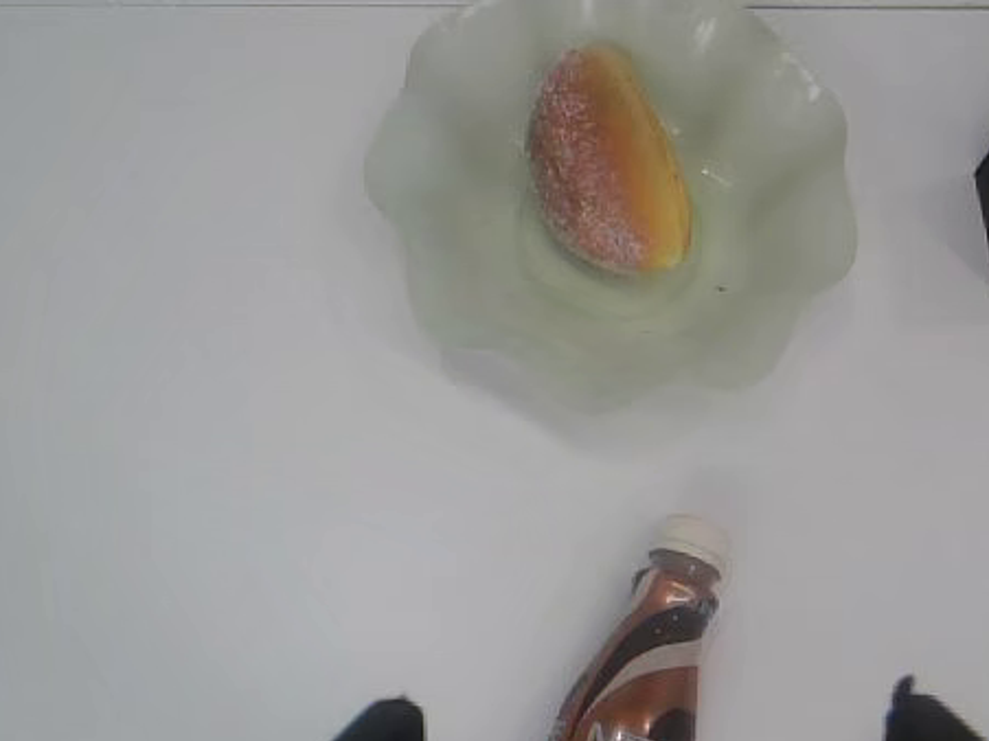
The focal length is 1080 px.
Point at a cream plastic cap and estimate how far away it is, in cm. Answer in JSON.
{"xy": [687, 536], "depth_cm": 45.4}
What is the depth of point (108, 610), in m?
0.463
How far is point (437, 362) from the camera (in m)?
0.507
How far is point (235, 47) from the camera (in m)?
0.540
